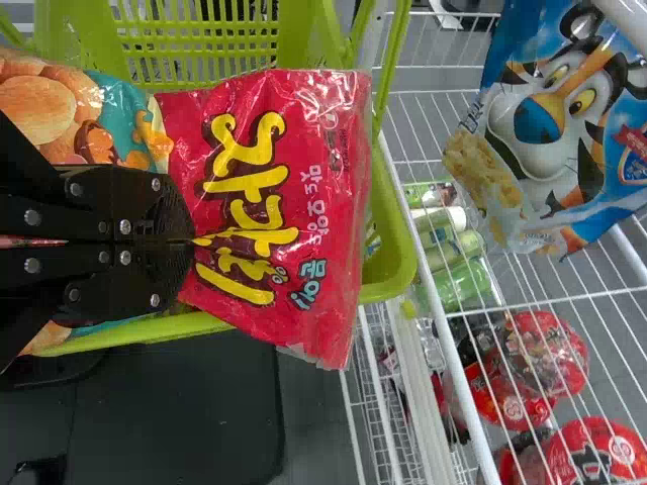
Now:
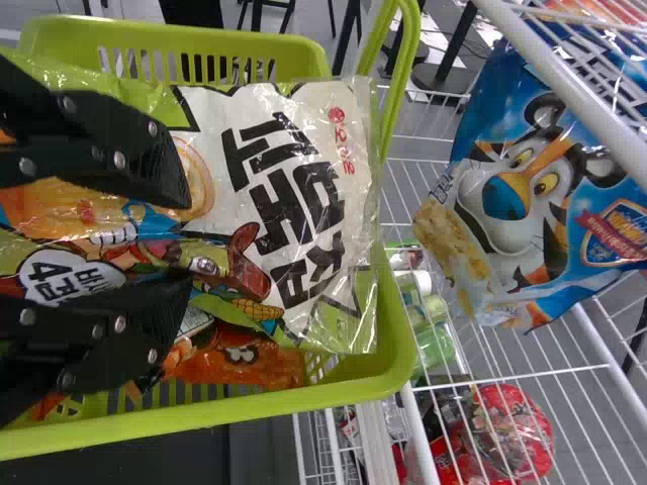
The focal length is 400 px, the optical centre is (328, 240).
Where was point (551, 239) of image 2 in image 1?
[586, 160]
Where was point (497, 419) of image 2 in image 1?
[531, 343]
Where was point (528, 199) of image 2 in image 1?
[562, 120]
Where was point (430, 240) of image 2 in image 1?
[461, 172]
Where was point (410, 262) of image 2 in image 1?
[444, 199]
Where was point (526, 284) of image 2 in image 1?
[559, 208]
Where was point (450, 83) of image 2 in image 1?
[485, 4]
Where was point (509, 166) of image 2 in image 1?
[542, 86]
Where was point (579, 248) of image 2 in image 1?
[616, 166]
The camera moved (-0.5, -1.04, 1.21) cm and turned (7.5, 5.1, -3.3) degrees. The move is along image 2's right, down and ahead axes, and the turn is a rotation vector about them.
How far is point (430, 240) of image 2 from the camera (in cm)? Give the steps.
Match in image 1: (461, 172)
Lens distortion: small
Without the rotation = (461, 172) rotated by (-7.5, -5.1, 3.3) degrees = (423, 232)
Shift in y = 232 - 240 = -8 px, too small to triangulate
Depth ~ 47.1 cm
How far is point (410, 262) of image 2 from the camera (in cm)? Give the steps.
Match in image 1: (444, 199)
Lens distortion: small
Without the rotation = (444, 199) rotated by (-7.5, -5.1, 3.3) degrees = (407, 257)
Shift in y = 257 - 262 = -5 px, too small to triangulate
Depth ~ 75.9 cm
